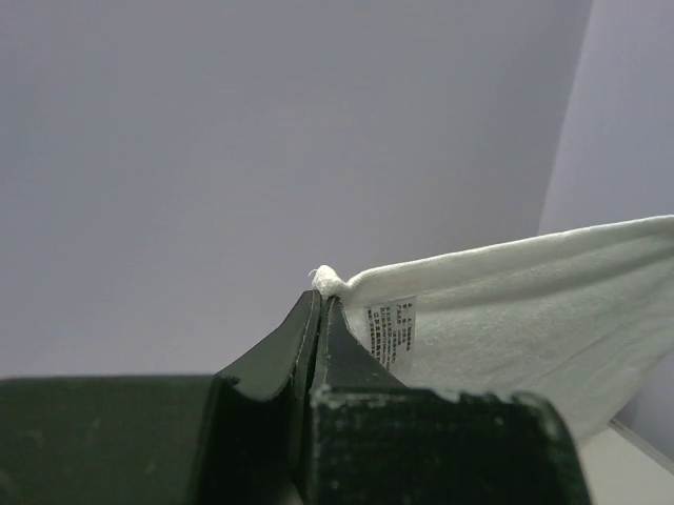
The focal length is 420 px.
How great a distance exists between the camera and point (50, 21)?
46.4cm

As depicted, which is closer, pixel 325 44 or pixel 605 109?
pixel 325 44

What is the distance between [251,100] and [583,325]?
1.646ft

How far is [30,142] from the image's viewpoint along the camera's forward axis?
1.645 ft

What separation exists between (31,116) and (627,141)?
0.954 metres

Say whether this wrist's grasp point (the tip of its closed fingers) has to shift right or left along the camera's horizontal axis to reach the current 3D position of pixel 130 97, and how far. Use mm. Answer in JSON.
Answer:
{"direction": "left", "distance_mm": 257}

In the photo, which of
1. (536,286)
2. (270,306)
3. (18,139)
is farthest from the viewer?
(270,306)

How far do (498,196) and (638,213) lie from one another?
252 millimetres

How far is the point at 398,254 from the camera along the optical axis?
81.6 centimetres

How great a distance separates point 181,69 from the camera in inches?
21.05

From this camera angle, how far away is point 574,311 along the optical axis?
0.840 feet

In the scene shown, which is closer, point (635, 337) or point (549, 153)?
point (635, 337)

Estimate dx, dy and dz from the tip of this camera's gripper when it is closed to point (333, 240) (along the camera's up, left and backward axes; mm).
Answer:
(47, -2, -590)

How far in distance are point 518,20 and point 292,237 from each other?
54.5 cm

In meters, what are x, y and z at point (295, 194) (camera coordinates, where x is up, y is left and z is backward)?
(0.102, 0.064, -0.672)

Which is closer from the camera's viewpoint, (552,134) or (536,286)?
(536,286)

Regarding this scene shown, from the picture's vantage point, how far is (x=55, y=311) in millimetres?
595

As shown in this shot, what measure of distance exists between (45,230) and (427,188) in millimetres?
613

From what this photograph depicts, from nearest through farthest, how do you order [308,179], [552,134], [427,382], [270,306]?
[427,382] < [308,179] < [270,306] < [552,134]

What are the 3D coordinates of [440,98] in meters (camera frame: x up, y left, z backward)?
(0.274, -0.182, -0.710)

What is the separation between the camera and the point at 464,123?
75.3cm

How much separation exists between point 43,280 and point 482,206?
78.1 cm

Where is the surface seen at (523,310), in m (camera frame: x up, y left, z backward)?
(-0.031, -0.108, -0.235)

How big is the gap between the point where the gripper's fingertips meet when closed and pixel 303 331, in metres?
0.045

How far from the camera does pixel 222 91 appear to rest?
1.853 ft

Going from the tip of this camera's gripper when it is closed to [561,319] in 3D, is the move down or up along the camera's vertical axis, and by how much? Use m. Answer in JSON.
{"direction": "down", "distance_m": 0.021}

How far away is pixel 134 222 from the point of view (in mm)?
589
